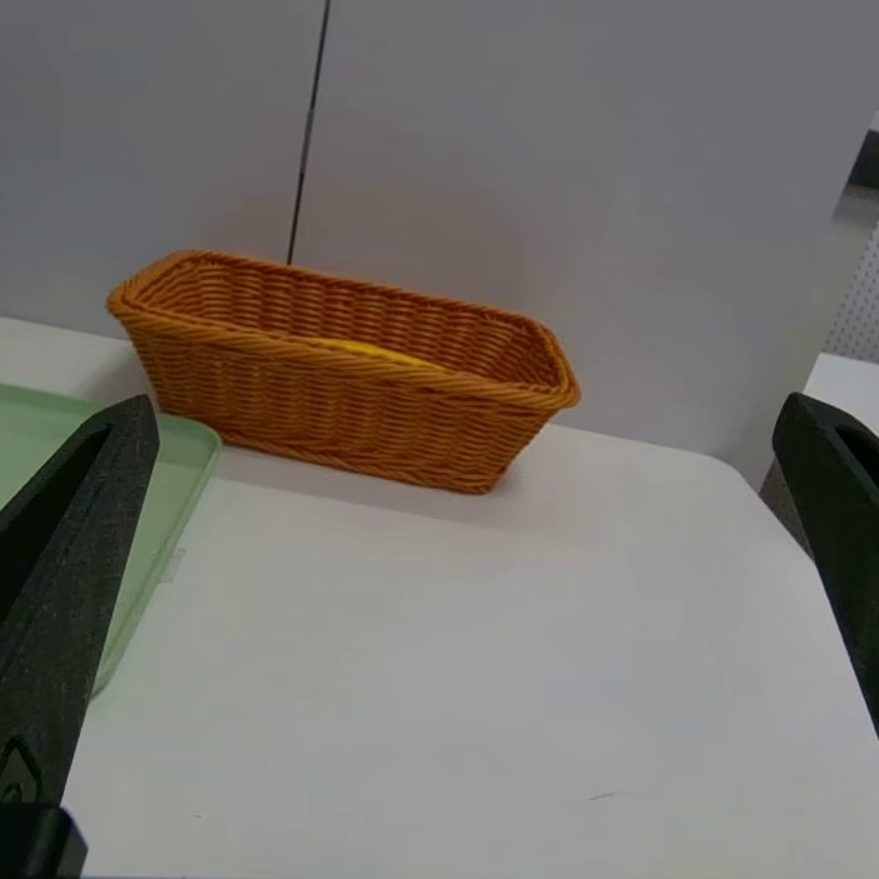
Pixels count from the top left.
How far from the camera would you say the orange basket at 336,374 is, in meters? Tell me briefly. From the viewpoint of this photo, the orange basket at 336,374 is 0.476 meters away.
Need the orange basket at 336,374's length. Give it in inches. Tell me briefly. Tip to tip, the orange basket at 336,374 measures about 10.1 inches.
